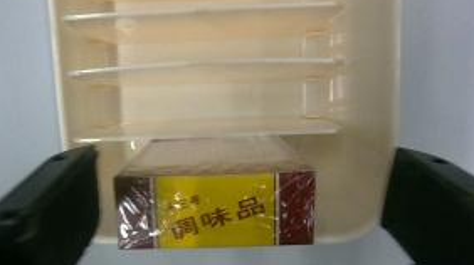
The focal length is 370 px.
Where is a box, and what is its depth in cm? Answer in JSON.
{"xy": [210, 192], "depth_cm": 10.6}
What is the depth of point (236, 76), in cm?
20.3
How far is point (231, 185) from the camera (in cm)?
10.5
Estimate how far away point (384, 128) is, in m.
0.14
